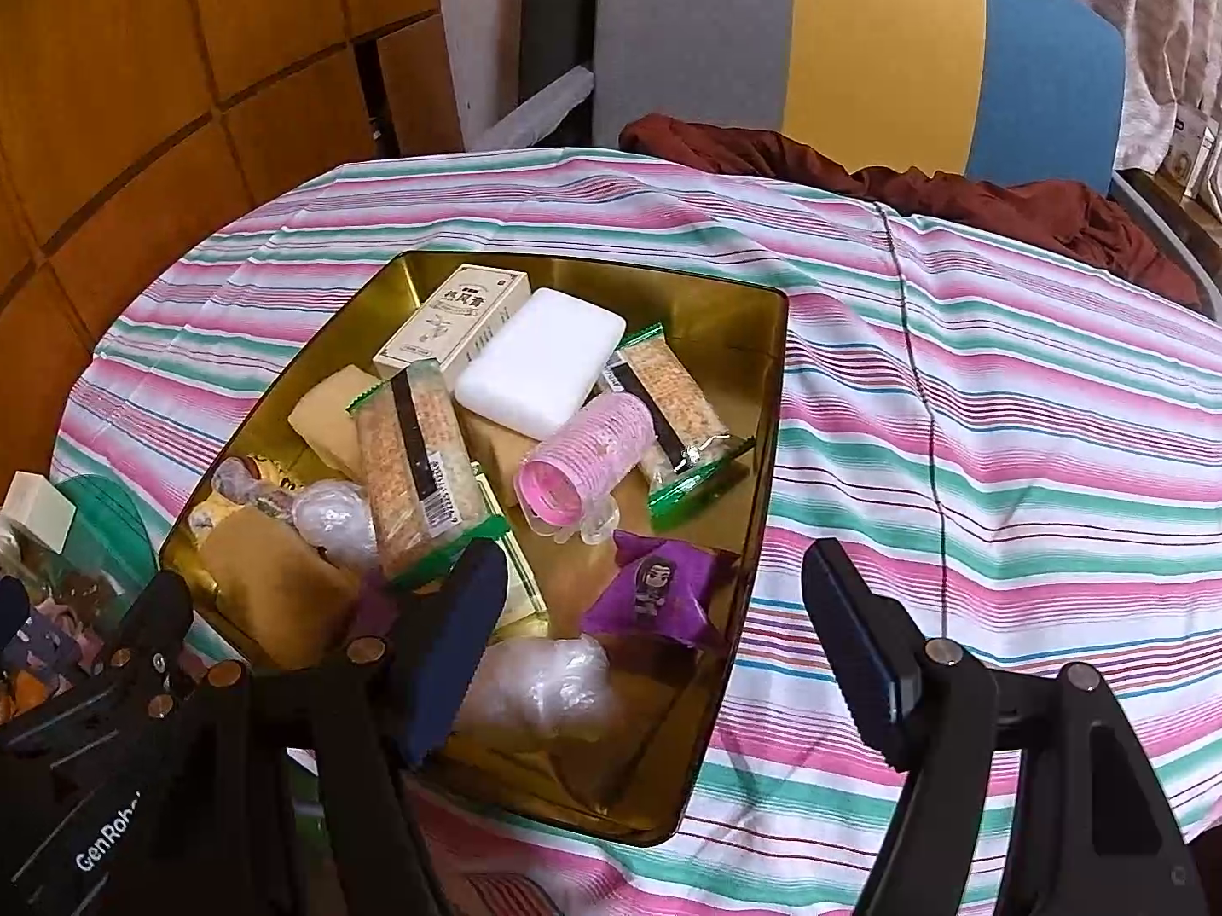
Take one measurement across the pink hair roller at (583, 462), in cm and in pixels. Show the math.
True size ≈ 6.9 cm
Endpoints: (548, 533), (620, 391)
Size in pixels = √((620 - 548)² + (533 - 391)²) = 159 px
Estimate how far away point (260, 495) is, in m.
0.206
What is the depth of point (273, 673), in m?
0.061
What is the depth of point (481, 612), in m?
0.094
